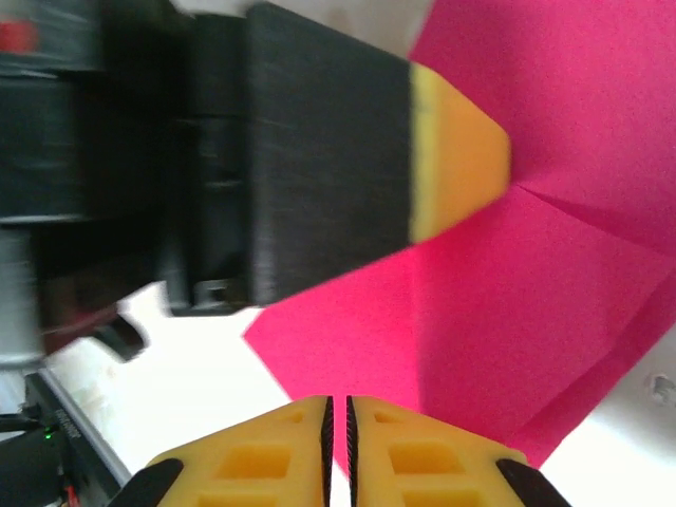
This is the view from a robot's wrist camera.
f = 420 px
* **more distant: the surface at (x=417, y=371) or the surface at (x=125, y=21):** the surface at (x=417, y=371)
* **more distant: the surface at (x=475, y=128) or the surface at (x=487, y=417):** the surface at (x=487, y=417)
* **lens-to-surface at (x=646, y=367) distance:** 0.10 metres
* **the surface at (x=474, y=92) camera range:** 0.11 metres
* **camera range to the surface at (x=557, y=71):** 0.10 metres
